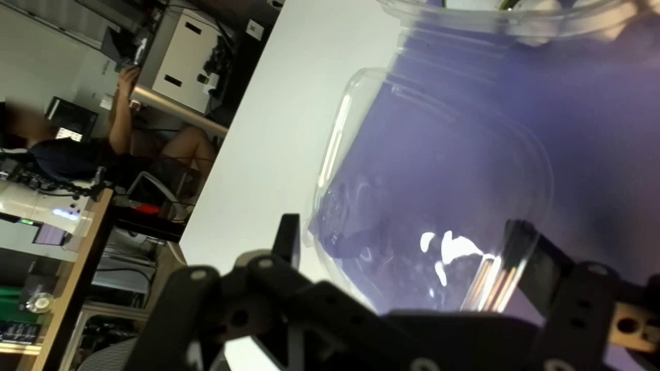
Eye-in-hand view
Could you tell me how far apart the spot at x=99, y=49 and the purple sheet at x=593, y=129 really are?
481.6 cm
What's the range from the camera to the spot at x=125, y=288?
350.1 cm
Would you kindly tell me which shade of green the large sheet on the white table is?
The large sheet on the white table isn't green; it is purple.
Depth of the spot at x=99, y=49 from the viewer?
398.5 cm
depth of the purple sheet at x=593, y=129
17.0 cm
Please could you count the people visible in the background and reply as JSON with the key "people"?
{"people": 1}
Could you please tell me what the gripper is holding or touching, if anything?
The gripper's fingers are apart around the near edge of a clear plastic piece, but it isn't clear whether they are touching it.
